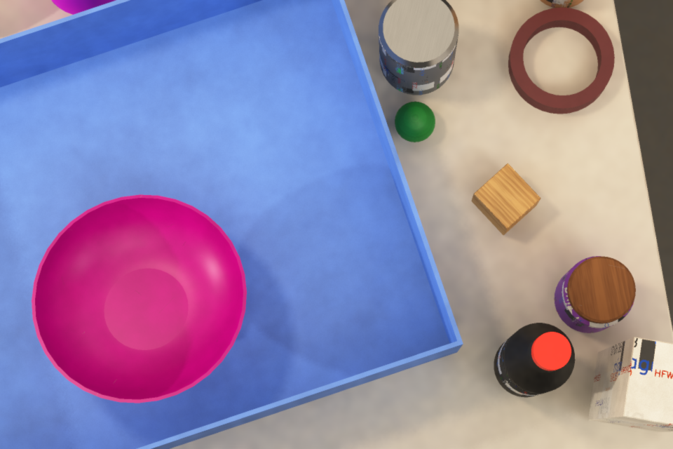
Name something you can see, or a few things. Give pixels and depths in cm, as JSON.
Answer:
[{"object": "bottle", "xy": [534, 360], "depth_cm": 110.1}, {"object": "jar", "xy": [594, 294], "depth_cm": 122.8}]

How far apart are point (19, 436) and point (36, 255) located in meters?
0.176

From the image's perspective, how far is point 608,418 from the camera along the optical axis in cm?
119.7

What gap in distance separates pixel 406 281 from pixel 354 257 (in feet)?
0.182

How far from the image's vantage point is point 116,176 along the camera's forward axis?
4.463 feet

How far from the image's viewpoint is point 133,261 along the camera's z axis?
1294 millimetres

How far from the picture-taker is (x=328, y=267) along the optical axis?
1.337 metres

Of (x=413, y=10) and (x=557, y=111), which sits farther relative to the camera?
(x=557, y=111)

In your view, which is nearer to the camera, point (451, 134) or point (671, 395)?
point (671, 395)

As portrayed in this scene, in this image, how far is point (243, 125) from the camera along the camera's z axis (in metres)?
1.363

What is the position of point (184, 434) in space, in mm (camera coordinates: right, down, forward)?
(-133, 184, 1202)

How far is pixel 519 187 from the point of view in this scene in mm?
1301

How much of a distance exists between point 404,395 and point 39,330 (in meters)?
0.350

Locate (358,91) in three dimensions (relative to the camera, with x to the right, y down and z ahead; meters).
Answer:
(0.022, -0.132, 1.363)

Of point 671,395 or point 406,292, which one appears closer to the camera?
point 671,395

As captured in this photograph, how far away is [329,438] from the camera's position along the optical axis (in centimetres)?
131.5

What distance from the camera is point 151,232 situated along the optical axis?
1.291m

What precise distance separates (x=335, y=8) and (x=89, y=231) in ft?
1.075
